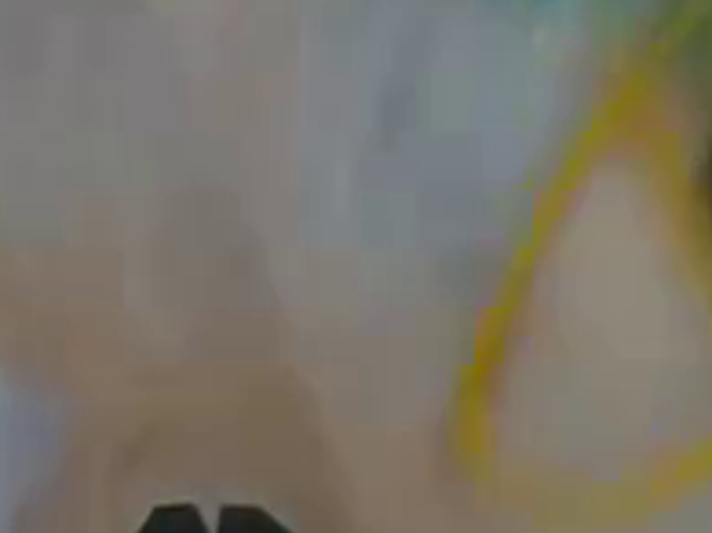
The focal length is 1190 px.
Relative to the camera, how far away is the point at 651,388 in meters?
0.136

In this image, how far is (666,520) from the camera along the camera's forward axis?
133mm

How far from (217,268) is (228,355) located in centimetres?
1.0

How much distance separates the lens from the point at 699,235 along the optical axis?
14.0 centimetres

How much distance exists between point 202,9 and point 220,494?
0.186ft

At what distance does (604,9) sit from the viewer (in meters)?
0.145

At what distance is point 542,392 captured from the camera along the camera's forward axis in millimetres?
135

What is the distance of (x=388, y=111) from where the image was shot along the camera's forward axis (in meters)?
0.140

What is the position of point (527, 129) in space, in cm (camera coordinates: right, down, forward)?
(1.8, -1.5, 14.1)

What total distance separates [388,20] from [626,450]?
0.055 m

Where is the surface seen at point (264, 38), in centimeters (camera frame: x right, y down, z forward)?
(-1.1, -2.6, 14.1)

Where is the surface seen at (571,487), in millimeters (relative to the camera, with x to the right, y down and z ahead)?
(23, 24, 133)

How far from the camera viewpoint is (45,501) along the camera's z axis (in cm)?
12.8

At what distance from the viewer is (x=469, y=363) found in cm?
13.5

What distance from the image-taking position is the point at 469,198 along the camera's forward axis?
0.455 feet
